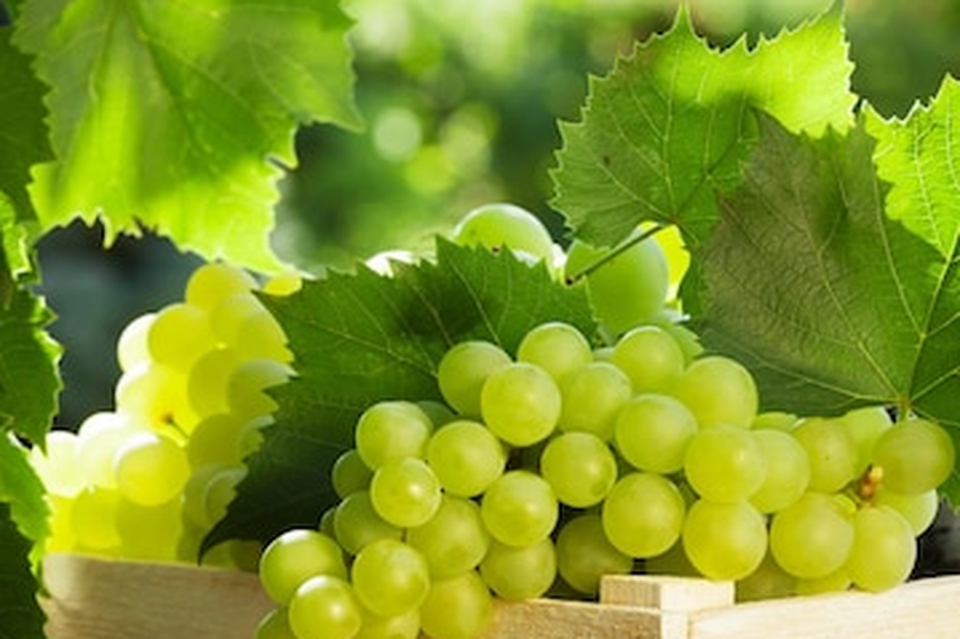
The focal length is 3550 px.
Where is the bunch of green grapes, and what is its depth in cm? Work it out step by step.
Position in the image: (172, 426)
Edges: (97, 554), (255, 279)
Span in the image = sqrt((255 - 97)**2 + (554 - 279)**2) = 317 px
Actual span ~ 8.6 cm
Depth = focal length * actual span / span in the image = 3550 * 8.6 / 317 = 96.3 cm
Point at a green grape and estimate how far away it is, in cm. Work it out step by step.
Position in the image: (621, 279)
Edges: (568, 255), (667, 298)
Span in the image = sqrt((667 - 568)**2 + (298 - 255)**2) = 108 px
Actual span ~ 2.8 cm
Depth = focal length * actual span / span in the image = 3550 * 2.8 / 108 = 92.0 cm
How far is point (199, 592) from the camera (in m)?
0.910
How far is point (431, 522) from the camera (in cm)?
84.7
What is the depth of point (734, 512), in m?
0.845
